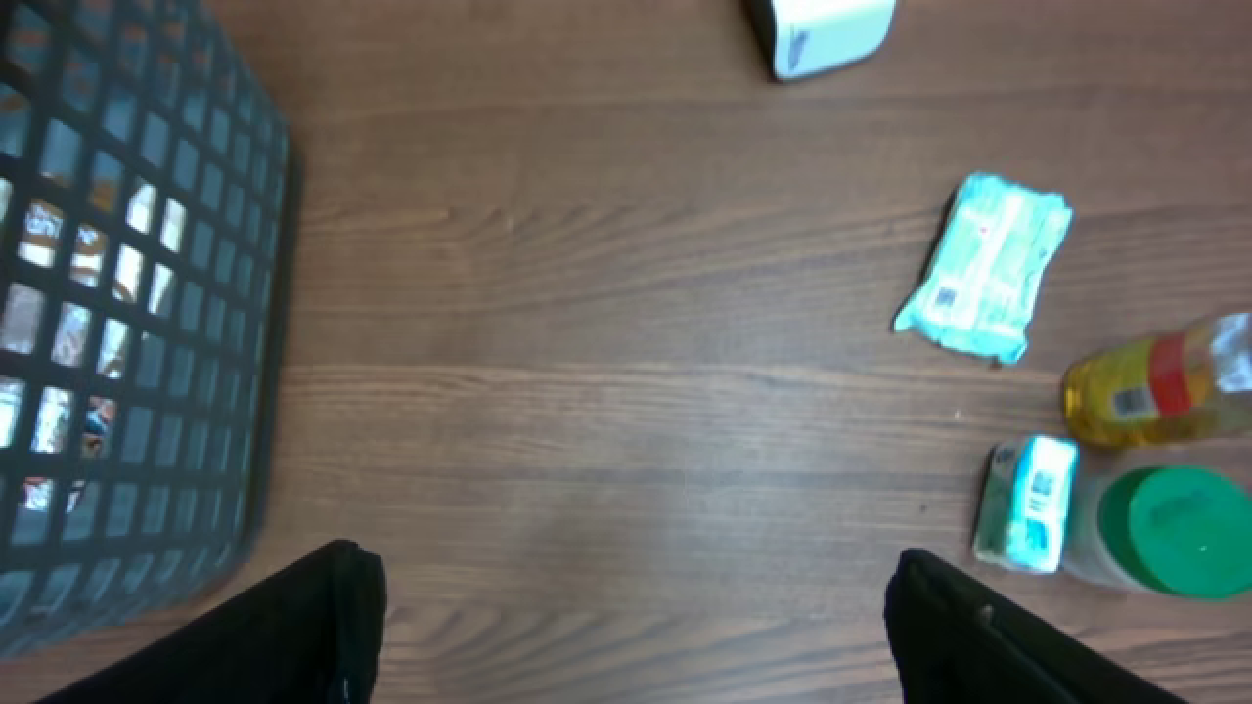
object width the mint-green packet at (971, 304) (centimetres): 6.7
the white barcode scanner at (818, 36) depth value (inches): 17.8
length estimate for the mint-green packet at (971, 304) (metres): 0.120
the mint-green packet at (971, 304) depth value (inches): 16.4
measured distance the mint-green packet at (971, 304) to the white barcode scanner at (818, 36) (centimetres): 21.8
